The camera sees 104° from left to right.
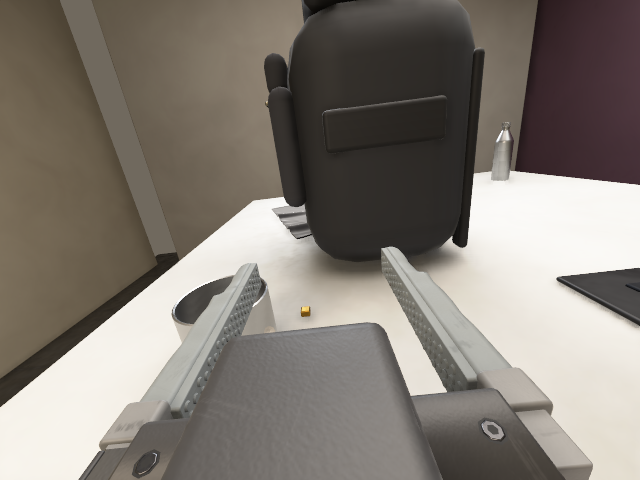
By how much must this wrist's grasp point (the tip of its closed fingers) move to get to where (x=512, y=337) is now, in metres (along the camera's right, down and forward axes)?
(0.221, 0.094, 0.123)

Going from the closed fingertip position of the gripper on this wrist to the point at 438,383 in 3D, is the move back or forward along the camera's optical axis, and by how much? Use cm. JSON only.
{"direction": "forward", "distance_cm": 8.1}

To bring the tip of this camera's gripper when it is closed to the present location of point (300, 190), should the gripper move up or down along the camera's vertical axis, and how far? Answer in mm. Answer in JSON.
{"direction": "up", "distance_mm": 106}

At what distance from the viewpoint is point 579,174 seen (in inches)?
63.65

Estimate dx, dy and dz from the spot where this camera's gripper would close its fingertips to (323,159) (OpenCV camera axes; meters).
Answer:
(0.005, -0.144, 0.228)

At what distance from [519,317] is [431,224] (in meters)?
0.175

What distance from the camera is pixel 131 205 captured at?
2.472 m

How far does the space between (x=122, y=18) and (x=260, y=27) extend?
92.8 centimetres

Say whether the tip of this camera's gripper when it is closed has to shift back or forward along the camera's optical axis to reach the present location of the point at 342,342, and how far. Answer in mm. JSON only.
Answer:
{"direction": "back", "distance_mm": 124}

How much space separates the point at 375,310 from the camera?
36.8 centimetres

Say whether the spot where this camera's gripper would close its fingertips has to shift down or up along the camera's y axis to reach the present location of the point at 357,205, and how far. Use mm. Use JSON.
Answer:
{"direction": "up", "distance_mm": 74}

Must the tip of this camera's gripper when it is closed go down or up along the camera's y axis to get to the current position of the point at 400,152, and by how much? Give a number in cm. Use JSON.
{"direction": "up", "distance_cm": 15.0}

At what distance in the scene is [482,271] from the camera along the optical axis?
17.03 inches

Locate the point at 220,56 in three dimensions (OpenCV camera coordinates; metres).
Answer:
(-0.705, -1.300, 1.790)

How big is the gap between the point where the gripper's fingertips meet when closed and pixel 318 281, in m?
0.306

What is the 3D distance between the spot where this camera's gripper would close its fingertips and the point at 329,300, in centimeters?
25.1

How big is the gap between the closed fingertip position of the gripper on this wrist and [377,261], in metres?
0.370

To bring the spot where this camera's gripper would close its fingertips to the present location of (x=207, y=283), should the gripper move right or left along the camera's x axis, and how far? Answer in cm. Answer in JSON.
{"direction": "left", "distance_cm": 14.5}

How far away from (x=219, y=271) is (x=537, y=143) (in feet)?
7.933

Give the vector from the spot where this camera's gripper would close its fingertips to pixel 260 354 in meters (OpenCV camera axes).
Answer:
(-0.010, 0.002, -0.124)
